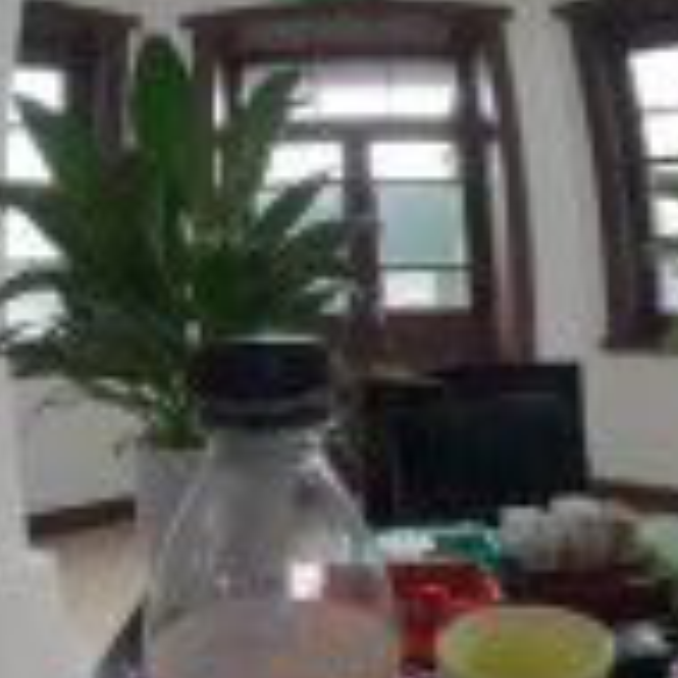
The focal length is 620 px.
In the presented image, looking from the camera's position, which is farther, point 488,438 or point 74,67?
point 74,67

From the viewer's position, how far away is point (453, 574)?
469mm

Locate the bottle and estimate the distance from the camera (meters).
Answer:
(267, 631), 0.092 meters

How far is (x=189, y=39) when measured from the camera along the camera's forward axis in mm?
3180

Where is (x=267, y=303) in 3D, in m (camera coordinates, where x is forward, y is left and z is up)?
(0.468, 0.053, 0.028)

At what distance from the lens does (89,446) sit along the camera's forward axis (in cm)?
309.2

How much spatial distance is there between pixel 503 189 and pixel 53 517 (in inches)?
114.90

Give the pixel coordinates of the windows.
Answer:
(388, 146)

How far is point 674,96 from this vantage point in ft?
9.360

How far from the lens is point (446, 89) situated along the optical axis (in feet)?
11.547

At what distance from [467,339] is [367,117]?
4.608 ft

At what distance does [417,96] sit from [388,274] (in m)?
1.109

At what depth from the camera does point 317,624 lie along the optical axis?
94mm

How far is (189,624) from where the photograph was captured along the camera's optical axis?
0.311ft

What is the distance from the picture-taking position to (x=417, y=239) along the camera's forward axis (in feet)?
11.590

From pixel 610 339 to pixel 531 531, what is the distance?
2861 millimetres

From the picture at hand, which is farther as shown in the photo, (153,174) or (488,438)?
(488,438)

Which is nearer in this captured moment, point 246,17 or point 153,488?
point 153,488

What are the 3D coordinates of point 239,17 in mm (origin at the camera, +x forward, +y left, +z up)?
(3097, 499, 1800)
